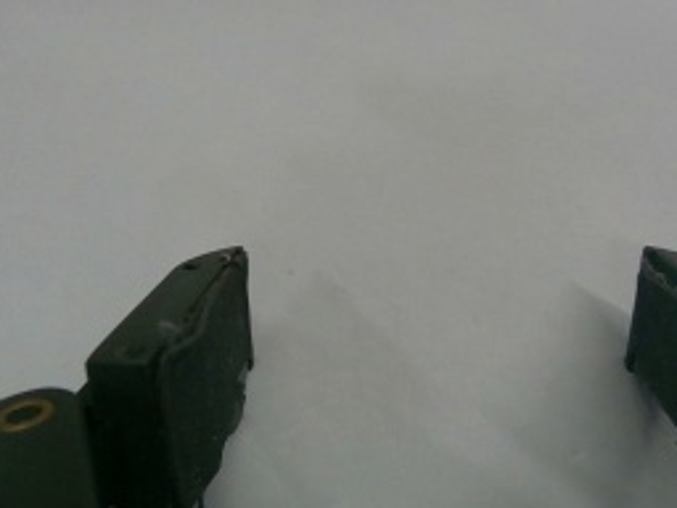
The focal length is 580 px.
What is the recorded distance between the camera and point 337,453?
0.12 meters

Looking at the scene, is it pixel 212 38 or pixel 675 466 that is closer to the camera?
pixel 675 466

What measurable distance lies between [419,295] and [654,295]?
55mm

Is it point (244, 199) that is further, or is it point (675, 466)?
point (244, 199)

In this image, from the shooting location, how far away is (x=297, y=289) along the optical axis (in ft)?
0.45

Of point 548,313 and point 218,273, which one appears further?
point 548,313

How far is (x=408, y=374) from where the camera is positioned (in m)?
0.13

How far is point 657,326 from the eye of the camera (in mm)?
92

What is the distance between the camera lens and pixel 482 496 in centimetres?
11.5

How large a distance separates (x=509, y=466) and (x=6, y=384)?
110 millimetres

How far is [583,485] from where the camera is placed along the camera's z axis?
114 millimetres

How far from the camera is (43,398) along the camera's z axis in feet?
0.22

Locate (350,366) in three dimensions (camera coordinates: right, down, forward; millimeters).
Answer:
(3, 25, 129)

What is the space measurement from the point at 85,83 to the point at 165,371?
0.13 meters

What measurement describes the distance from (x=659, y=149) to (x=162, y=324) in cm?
14.0

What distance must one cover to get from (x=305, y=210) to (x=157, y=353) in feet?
0.28

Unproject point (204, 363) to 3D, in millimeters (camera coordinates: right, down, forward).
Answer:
(-18, 15, 81)

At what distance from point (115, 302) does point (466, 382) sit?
8.3 centimetres

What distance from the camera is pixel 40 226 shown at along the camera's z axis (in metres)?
0.15

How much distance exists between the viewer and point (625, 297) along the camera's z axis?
0.13 metres

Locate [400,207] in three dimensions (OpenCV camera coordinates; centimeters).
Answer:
(1.6, -1.2, 14.7)
